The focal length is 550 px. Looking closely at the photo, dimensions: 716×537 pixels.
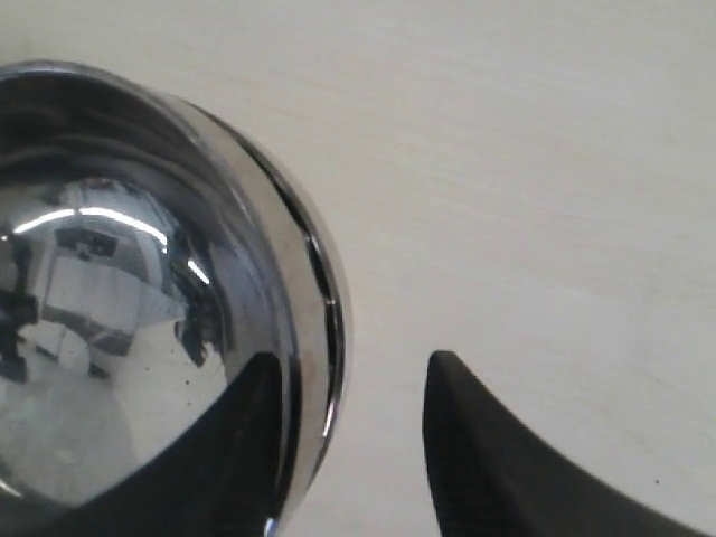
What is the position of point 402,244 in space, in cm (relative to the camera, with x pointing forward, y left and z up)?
(19.4, -1.6, 0.1)

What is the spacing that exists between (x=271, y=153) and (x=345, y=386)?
3.48 inches

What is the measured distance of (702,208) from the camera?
177 millimetres

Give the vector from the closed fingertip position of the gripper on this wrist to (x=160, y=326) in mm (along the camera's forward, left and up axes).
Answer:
(36, 55, 10)

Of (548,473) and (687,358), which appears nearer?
(548,473)

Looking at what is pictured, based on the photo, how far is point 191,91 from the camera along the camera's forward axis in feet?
0.672

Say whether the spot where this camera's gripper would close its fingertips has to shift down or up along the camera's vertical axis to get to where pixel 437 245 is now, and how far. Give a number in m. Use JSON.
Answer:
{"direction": "up", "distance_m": 0.033}

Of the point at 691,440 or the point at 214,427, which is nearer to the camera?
the point at 214,427

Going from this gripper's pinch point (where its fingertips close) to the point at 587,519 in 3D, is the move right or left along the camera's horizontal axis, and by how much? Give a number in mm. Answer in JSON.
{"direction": "right", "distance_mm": 26}

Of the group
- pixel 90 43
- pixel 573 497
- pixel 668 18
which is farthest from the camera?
pixel 90 43

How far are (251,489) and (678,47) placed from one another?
184 millimetres

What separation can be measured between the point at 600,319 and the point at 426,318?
0.057m

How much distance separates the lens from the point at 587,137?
18.3 centimetres

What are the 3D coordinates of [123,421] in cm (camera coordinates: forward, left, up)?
(15.7, 6.6, -4.9)

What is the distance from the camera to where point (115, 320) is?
0.158 meters

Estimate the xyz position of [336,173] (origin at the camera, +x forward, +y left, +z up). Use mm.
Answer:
(197, 7, 26)

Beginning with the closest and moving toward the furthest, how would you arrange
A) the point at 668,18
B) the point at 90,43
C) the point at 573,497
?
the point at 573,497 < the point at 668,18 < the point at 90,43

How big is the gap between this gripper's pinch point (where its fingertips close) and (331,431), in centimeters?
8.6

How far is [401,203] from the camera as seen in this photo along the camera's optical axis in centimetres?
19.3

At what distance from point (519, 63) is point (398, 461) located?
0.469 feet

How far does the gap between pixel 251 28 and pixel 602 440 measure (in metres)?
0.187

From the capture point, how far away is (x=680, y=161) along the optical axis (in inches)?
7.02

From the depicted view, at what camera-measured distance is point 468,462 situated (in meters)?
0.076

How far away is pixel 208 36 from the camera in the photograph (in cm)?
20.4

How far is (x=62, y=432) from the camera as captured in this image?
159 mm

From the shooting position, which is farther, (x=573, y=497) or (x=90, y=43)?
(x=90, y=43)
